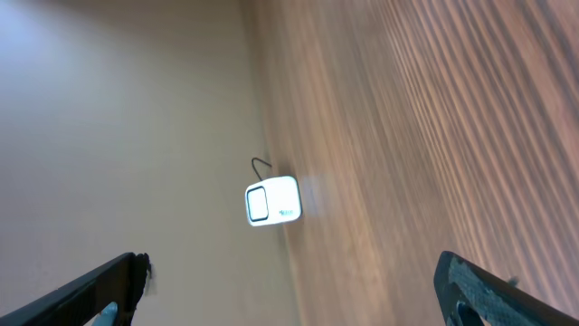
Between the surface at <555, 65> and the surface at <211, 185>, the more distant from the lens is the surface at <211, 185>.
The surface at <298, 265> has a depth from the camera of 25.6 inches.
From the viewpoint of this photo, the surface at <365, 29> is 13.1 inches away.
Between the surface at <365, 29> and the surface at <211, 185>, the distance is 20.6 inches.
Looking through the camera, the surface at <402, 84> is about 11.2 inches away.
